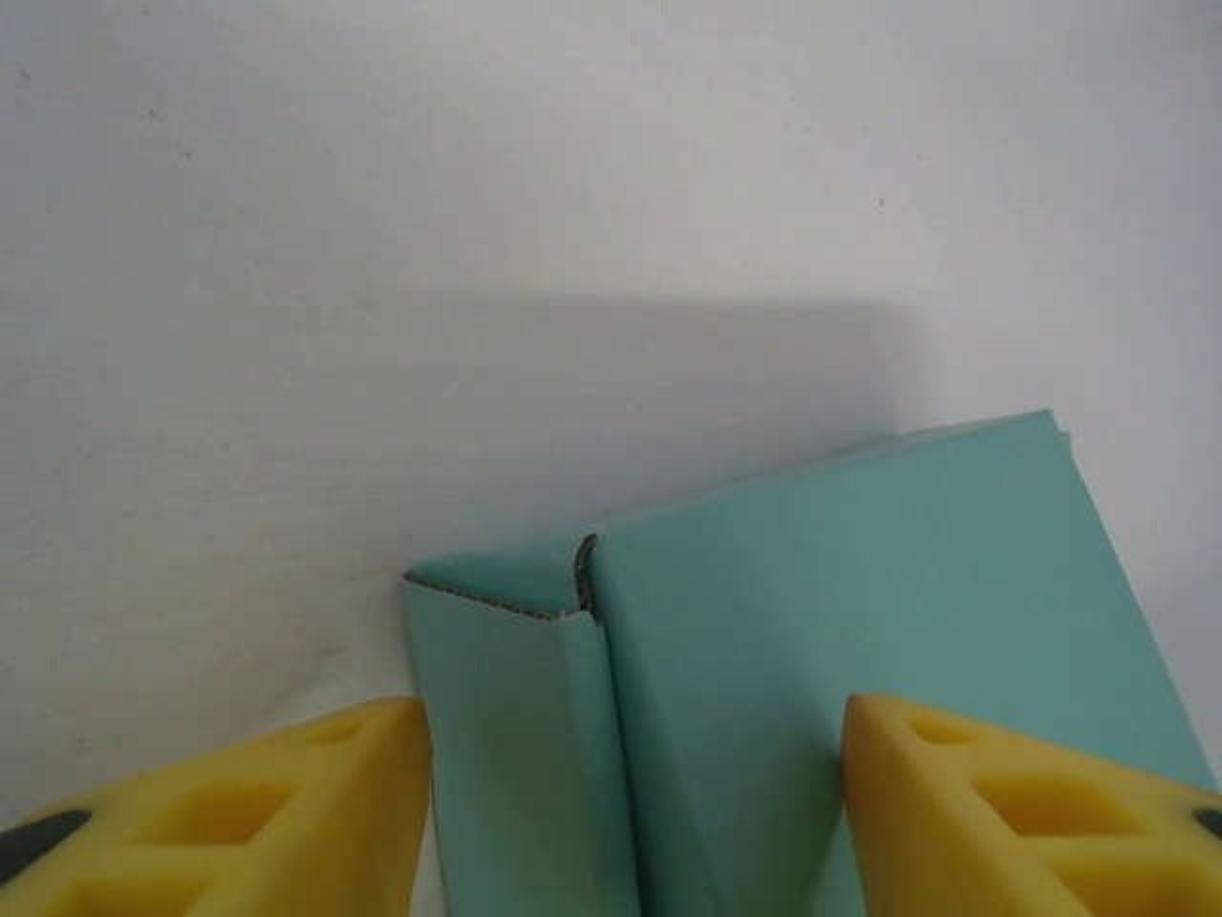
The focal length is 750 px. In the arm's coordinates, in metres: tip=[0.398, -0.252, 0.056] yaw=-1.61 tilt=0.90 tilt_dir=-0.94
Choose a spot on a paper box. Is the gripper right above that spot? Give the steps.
Paper box: pixel (842, 631)
Spot straight below the gripper: (620, 736)
Error right in the image ≈ 0.027 m
Error up in the image ≈ 0.011 m
Image right, in the arm's axes = (cos(yaw), sin(yaw)) = (cos(-1.61), sin(-1.61)) = (-0.039, -0.999)
Image up, in the arm's axes = (-sin(yaw), cos(yaw)) = (0.999, -0.039)
Move = error right × image right + error up × image up = 0.027 × (-0.039, -0.999) + 0.011 × (0.999, -0.039) = (0.010, -0.027) m
New position = tip + move = (0.398, -0.252) + (0.010, -0.027) = (0.408, -0.279) m
Length of the move = √(0.010² + (-0.027)²) = 0.029 m
Lined up (within 0.02 m)? 0.029 ≥ 0.02, so no
